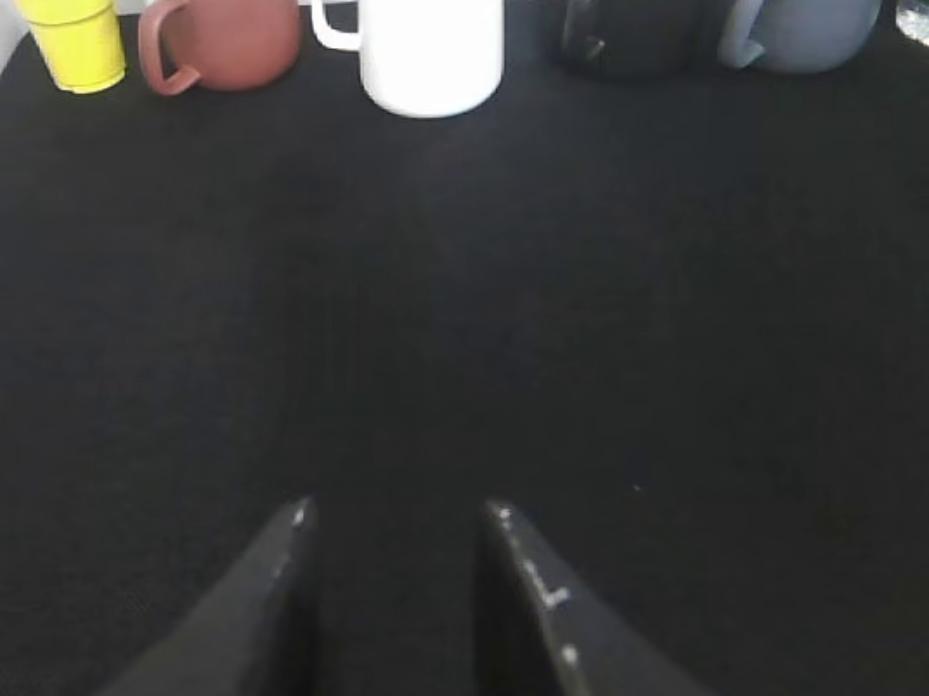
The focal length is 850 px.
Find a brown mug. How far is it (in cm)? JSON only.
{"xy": [220, 19], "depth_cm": 52.0}
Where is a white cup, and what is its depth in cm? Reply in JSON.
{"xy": [427, 26], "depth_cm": 48.4}
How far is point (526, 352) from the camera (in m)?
0.375
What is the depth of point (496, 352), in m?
0.376
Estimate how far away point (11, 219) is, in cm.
46.7
